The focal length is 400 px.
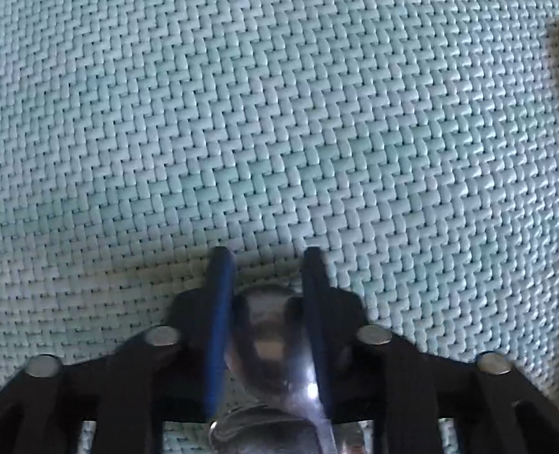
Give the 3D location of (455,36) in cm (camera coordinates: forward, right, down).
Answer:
(12.3, 6.6, -6.7)

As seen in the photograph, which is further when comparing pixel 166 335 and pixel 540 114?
pixel 540 114

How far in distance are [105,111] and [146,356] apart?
8.4 cm

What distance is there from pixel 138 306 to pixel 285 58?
9.5 cm

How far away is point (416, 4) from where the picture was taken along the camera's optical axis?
12.2 cm

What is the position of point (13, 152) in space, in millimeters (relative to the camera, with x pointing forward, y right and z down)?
(119, -96, -23)

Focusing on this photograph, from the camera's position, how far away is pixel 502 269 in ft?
0.418

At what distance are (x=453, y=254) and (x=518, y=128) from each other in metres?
0.053

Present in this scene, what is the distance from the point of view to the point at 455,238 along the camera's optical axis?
0.415ft

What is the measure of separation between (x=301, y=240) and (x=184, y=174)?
42 mm

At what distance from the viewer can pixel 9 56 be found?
11.6 cm

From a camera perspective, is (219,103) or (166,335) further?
(219,103)

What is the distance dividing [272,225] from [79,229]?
0.064 meters

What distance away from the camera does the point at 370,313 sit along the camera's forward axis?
0.415 feet

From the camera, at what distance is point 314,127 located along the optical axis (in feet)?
0.403

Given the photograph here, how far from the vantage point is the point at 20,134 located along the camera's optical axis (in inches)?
4.66

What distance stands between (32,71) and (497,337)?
198mm

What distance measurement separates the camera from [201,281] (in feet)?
0.409

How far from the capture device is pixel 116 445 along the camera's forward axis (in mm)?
54

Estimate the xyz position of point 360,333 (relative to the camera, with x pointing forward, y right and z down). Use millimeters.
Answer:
(85, 18, 24)
